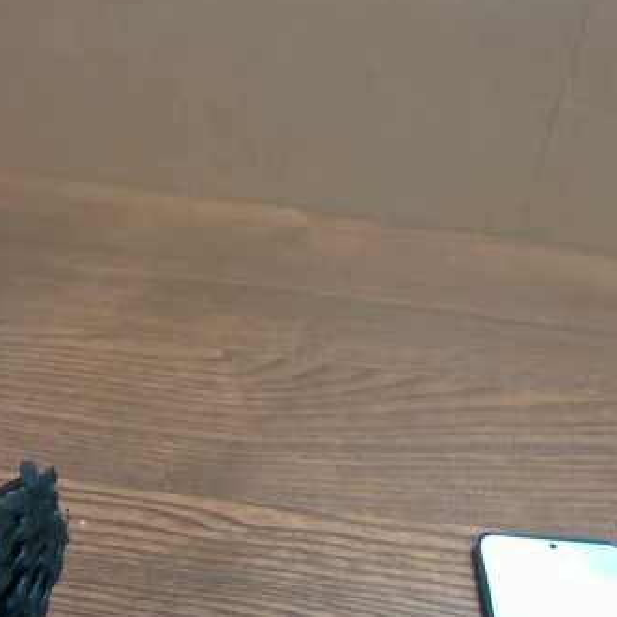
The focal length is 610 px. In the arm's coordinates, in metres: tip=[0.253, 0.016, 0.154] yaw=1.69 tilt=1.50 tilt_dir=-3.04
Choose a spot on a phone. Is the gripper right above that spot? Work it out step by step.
Phone: pixel (556, 582)
Where the gripper would land: below the image
Gap right in the image ≈ 0.117 m
Gap up in the image ≈ 0.106 m
Image right, in the arm's axes = (cos(yaw), sin(yaw)) = (cos(1.69), sin(1.69)) = (-0.119, 0.993)
Image up, in the arm's axes = (-sin(yaw), cos(yaw)) = (-0.993, -0.119)
Move = gap right × image right + gap up × image up = 0.117 × (-0.119, 0.993) + 0.106 × (-0.993, -0.119) = (-0.119, 0.104) m
Target = tip + move = (0.253, 0.016) + (-0.119, 0.104) = (0.134, 0.120) m
Length of the move = √((-0.119)² + 0.104²) = 0.158 m
Lined up (within 0.02 m)? 0.158 ≥ 0.02, so no
